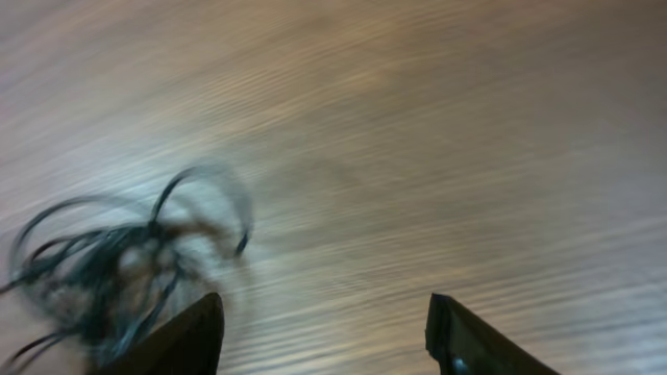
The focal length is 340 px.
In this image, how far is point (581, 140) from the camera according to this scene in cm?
17.9

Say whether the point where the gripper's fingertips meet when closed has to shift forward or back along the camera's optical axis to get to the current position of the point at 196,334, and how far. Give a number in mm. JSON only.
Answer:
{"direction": "back", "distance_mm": 20}

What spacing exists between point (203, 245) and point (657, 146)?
265mm

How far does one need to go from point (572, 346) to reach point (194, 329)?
0.638 feet

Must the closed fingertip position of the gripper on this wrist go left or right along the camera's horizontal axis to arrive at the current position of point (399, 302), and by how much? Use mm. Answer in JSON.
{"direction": "right", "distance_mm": 41}

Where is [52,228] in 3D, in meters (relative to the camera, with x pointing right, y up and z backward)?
(-0.214, -0.032, -0.258)

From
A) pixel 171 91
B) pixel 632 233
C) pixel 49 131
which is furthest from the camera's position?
pixel 49 131

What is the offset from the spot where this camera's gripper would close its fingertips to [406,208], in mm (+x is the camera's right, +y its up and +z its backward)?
(45, 22, -103)

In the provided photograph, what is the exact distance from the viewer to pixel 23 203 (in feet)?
0.871

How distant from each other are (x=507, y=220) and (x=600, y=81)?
0.289 feet

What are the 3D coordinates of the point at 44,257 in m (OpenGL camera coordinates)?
(-0.221, -0.055, -0.258)

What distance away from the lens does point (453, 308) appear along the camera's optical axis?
0.269 ft

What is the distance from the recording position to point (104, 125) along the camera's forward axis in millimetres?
251

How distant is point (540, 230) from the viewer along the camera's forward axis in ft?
0.596

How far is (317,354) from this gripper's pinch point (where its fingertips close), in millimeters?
131

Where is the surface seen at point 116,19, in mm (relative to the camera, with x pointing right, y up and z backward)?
(-162, 127, -253)

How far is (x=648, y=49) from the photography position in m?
0.174

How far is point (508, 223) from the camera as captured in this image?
0.609 ft

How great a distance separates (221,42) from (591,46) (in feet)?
0.730

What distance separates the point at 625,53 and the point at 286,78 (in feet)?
0.620

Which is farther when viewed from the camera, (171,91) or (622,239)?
(171,91)

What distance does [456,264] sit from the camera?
0.625ft

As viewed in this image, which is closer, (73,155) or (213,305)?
(213,305)

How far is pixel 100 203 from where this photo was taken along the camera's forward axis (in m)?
0.248

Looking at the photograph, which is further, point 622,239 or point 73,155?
point 73,155

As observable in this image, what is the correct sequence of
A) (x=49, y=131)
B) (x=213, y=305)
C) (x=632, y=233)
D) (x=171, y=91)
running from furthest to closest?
(x=49, y=131) → (x=171, y=91) → (x=632, y=233) → (x=213, y=305)

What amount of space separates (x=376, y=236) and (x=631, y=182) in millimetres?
135
